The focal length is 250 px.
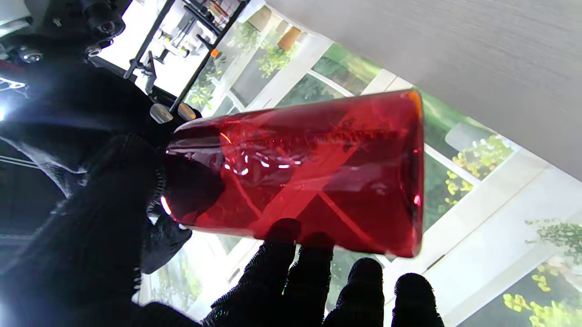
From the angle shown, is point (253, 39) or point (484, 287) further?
point (253, 39)

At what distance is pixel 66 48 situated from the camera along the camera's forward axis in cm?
14.3

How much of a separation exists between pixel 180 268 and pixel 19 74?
84.1 centimetres

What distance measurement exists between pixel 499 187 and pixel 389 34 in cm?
30.7

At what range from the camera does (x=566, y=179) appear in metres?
0.353

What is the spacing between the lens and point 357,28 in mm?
484

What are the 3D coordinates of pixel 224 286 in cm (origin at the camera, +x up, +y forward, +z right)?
(-32.4, 71.4, -17.1)

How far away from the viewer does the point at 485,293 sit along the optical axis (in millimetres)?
380

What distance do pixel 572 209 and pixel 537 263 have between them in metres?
0.091

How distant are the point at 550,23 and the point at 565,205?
29.3 centimetres

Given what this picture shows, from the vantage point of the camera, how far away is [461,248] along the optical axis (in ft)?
1.349

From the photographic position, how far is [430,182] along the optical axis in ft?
1.503

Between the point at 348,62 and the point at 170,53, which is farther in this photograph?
the point at 170,53

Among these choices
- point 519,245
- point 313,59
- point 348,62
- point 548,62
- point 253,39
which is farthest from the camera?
point 253,39

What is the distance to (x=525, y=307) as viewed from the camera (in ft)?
1.153

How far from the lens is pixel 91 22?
4.95 inches

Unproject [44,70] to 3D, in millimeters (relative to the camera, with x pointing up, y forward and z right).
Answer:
(61, 144, -142)

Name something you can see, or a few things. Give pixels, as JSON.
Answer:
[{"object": "bottle", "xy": [308, 173]}]
